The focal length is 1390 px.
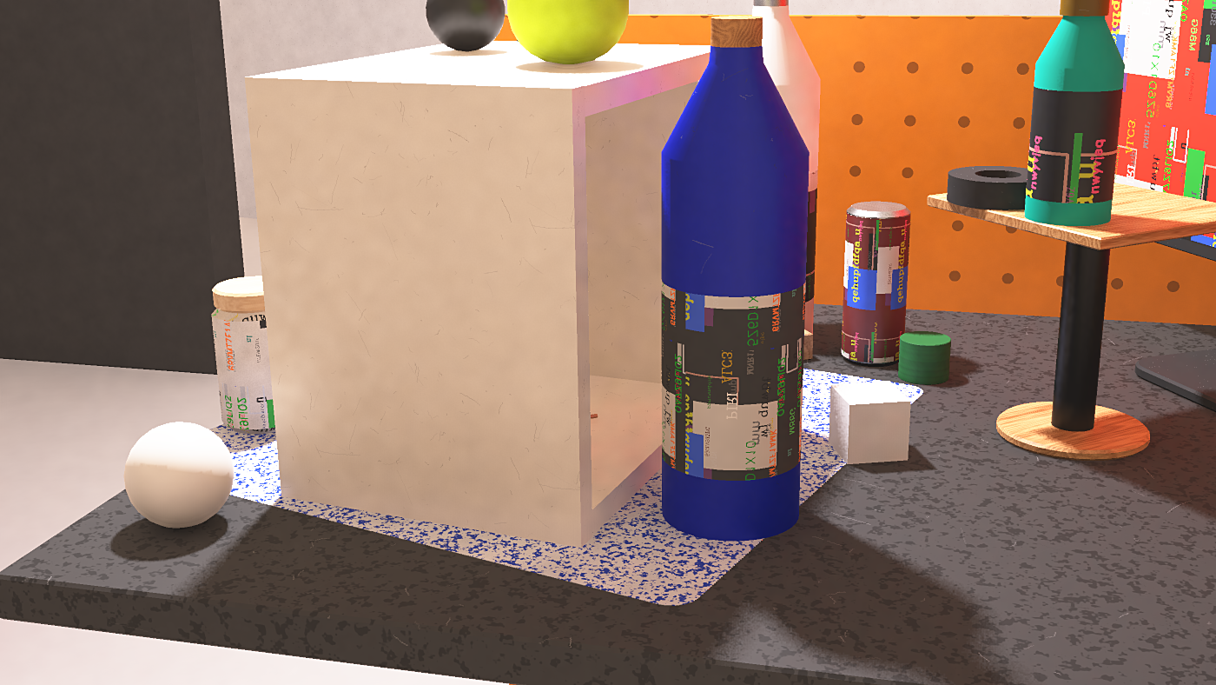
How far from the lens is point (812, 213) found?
1.22 metres

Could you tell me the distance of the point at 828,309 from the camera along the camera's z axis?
136.2cm

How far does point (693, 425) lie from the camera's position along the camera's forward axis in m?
0.84

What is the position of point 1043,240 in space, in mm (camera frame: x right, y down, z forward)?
(475, -111, 1517)

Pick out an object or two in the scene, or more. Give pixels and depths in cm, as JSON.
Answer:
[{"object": "cylinder", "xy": [924, 357], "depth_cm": 113.0}, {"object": "bottle", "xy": [1075, 120], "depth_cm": 88.5}]

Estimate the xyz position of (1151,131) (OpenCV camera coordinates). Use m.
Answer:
(0.476, -0.185, 1.220)

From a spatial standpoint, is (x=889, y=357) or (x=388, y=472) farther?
(x=889, y=357)

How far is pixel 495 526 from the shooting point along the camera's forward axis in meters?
0.87

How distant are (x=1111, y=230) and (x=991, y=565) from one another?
0.771 feet

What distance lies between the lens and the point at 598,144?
1.06 meters

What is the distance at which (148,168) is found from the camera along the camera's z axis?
307.3 centimetres

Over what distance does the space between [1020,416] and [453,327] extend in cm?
45.1

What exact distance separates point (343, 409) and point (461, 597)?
6.61 inches

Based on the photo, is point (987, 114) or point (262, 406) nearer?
point (262, 406)

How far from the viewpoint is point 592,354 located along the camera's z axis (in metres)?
1.11

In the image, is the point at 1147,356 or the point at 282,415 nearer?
the point at 282,415

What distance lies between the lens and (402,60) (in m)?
0.95

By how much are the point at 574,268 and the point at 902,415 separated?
296 mm
